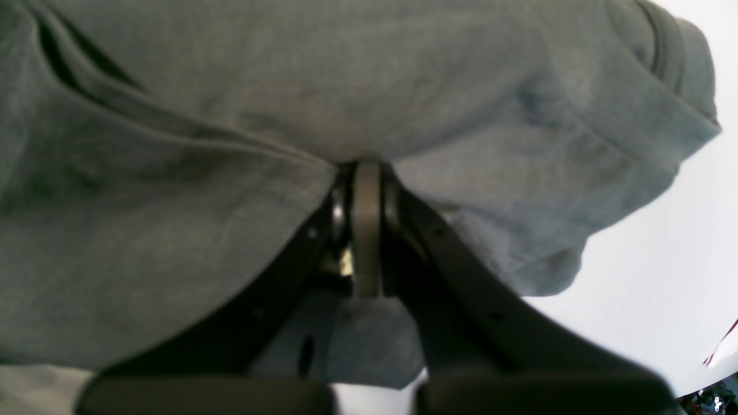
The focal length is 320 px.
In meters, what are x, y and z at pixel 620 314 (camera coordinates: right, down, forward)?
(0.198, 0.085, 0.247)

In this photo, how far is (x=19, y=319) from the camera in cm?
10.6

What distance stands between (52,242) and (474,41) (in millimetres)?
154

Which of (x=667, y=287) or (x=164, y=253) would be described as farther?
(x=667, y=287)

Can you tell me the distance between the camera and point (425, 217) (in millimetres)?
88

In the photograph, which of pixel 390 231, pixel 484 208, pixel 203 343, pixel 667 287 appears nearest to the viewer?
pixel 203 343

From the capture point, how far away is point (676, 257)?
22.6cm

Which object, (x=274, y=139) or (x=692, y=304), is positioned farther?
(x=692, y=304)

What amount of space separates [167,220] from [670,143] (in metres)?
0.21

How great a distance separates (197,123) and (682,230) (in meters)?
0.29

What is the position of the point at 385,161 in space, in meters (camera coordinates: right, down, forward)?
(0.006, -0.017, 0.114)

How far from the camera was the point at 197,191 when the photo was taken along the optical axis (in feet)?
0.35

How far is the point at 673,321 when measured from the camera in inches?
11.11

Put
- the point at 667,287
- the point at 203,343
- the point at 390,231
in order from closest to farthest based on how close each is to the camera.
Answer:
the point at 203,343, the point at 390,231, the point at 667,287

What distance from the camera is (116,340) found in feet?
0.37

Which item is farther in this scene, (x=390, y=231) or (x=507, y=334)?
(x=390, y=231)

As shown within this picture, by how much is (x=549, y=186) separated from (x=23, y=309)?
7.86 inches

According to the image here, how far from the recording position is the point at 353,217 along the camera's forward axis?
0.10 meters

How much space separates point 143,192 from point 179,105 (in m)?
0.03

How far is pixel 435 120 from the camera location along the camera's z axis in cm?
10.8

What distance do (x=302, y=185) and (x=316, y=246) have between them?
3.8 centimetres

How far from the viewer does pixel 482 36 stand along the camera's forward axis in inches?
3.86

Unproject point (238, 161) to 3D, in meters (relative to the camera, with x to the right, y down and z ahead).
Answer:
(-0.044, -0.016, 0.106)
